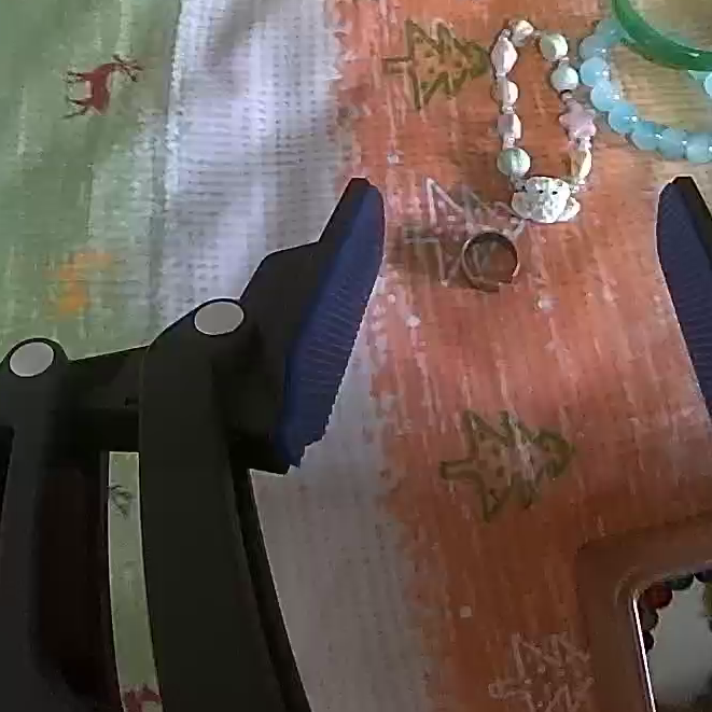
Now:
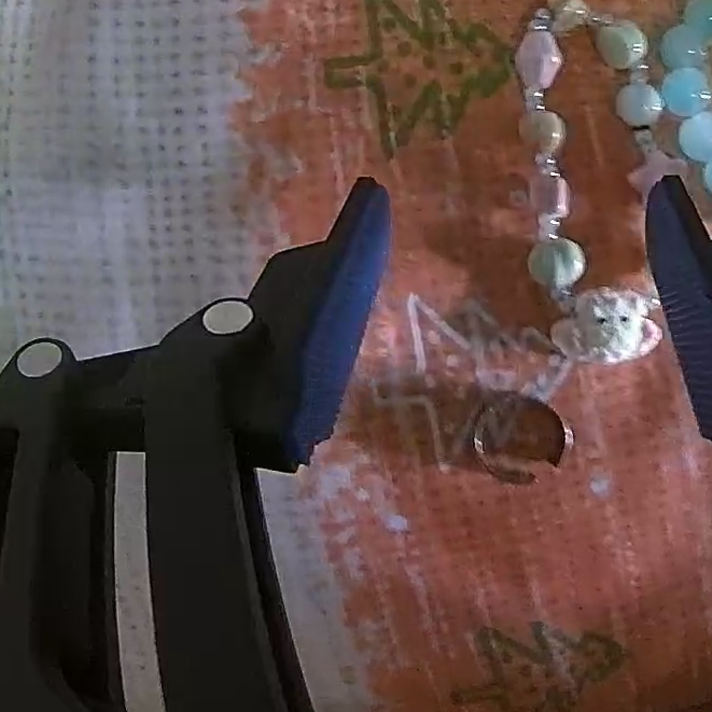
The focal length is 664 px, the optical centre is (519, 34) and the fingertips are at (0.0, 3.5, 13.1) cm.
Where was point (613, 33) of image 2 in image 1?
[548, 41]
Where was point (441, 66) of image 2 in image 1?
[448, 62]
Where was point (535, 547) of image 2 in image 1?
[502, 347]
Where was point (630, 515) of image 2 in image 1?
[567, 329]
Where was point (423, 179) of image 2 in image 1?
[437, 120]
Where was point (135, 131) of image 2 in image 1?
[271, 94]
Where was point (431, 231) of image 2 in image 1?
[441, 147]
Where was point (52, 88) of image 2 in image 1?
[222, 71]
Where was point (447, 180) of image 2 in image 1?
[451, 121]
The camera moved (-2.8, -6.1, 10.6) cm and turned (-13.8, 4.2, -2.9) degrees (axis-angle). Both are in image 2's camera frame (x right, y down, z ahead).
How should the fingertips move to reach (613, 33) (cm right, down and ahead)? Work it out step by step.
Match in image 1: (548, 41)
Lens distortion: small
With the camera's turn undone = (548, 41) rotated by (13.8, -4.2, 2.9) degrees = (503, -121)
Shift in y = -121 - 33 = -154 px
Pixels from centre = -121 - 34 = -155 px
Depth = (focal length · move down - pixels from centre · move ahead) / shift = (664 · (-6.1) - (-155) · 10.6) / (-154) = (-4050.4 - (-1643)) / (-154) = -2407.4 / (-154) = 15.6 cm
Right of the camera = (x - centre x) · depth / focal length = (613 - 519) · 15.6 / 664 = 2.2 cm
Down from the camera = (y - centre y) · depth / focal length = (33 - 34) · 15.6 / 664 = 0.0 cm
From the fingertips = (right, down, depth) - fingertips = (2.2, 0.0, 15.6) - (0.0, 3.5, 13.1) = (2.2, -3.5, 2.5) cm
If I closed now, would that point be between the fingertips? no
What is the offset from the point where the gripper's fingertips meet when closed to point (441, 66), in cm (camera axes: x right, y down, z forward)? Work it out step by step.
Match in image 1: (448, 62)
Lens distortion: small
With the camera's turn undone = (448, 62) rotated by (13.8, -4.2, 2.9) degrees = (399, -105)
Shift in y = -105 - 66 = -171 px
Pixels from centre = -105 - 34 = -139 px
Depth = (focal length · move down - pixels from centre · move ahead) / shift = (664 · (-6.1) - (-139) · 10.6) / (-171) = (-4050.4 - (-1473.4)) / (-171) = -2577 / (-171) = 15.1 cm
Right of the camera = (x - centre x) · depth / focal length = (441 - 519) · 15.1 / 664 = -1.8 cm
Down from the camera = (y - centre y) · depth / focal length = (66 - 34) · 15.1 / 664 = 0.7 cm
From the fingertips = (right, down, depth) - fingertips = (-1.8, 0.7, 15.1) - (0.0, 3.5, 13.1) = (-1.8, -2.8, 2.0) cm
If I closed now, would that point be between the fingertips? no
